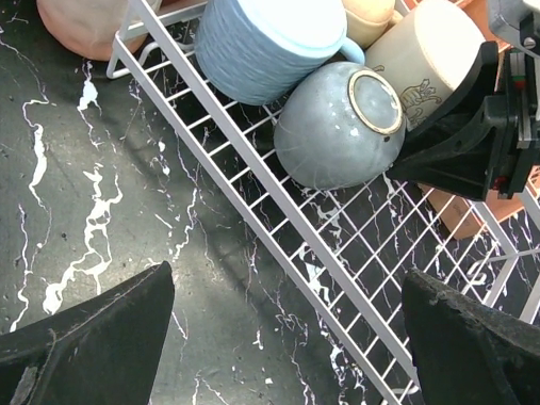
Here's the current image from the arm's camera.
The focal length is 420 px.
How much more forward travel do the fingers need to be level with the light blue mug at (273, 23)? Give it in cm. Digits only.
20.1
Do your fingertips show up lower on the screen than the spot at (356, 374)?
no
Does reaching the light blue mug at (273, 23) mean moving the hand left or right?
left
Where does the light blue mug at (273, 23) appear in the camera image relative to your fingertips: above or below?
above
